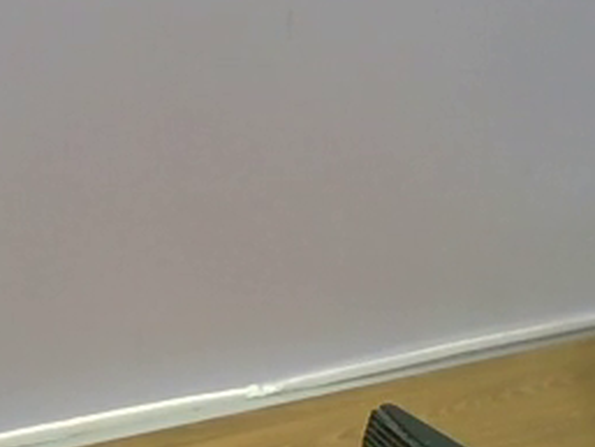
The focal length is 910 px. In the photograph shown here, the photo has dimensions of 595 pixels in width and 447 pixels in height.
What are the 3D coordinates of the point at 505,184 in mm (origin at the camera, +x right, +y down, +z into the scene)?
(185, -33, 873)

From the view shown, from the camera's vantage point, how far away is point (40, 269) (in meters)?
0.698

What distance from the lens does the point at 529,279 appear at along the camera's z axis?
934mm

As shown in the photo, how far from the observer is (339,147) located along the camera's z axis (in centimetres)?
78.0

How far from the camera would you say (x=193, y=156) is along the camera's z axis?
0.722m

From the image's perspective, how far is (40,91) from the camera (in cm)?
64.9

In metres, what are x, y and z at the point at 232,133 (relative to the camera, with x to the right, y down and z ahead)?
(-0.053, -0.071, 0.731)

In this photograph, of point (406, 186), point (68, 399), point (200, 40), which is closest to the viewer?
point (200, 40)

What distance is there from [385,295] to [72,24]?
38.6 centimetres

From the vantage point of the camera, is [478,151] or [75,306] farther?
[478,151]

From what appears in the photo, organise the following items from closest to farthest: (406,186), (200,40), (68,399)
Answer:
(200,40), (68,399), (406,186)

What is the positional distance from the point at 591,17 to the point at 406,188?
211 millimetres

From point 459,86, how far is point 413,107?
4.5cm

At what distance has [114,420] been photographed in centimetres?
76.1

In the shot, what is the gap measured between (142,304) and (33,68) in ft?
0.716

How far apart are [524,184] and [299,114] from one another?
0.248m

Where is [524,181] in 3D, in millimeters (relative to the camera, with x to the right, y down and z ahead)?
(203, -36, 881)

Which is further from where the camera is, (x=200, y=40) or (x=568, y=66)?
(x=568, y=66)

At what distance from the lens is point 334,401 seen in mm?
813

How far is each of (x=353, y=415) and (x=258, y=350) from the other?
0.102 metres

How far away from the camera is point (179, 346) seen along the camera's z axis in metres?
0.782

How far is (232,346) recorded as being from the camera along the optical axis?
0.806 meters

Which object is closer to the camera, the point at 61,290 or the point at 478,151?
the point at 61,290
